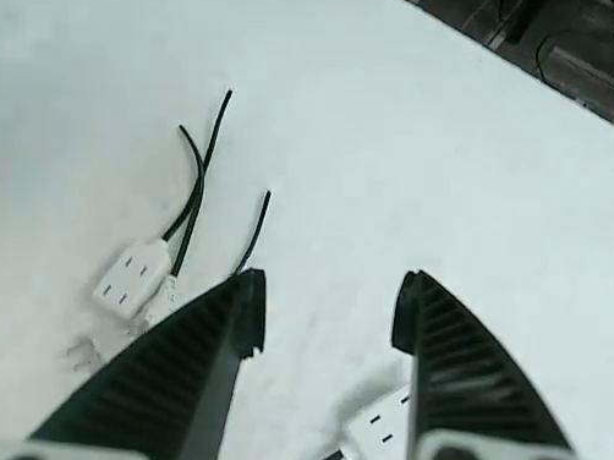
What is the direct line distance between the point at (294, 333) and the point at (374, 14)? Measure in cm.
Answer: about 29.2 centimetres
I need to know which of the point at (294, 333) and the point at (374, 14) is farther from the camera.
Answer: the point at (374, 14)
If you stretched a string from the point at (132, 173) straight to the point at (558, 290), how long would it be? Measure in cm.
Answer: about 31.6 centimetres
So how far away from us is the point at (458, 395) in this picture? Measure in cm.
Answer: about 9.6 centimetres
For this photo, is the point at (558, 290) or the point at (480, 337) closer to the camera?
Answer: the point at (480, 337)
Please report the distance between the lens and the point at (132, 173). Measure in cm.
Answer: about 41.1 centimetres
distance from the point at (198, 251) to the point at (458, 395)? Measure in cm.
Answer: about 30.9 centimetres
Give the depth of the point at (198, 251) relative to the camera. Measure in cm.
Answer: about 38.7 centimetres
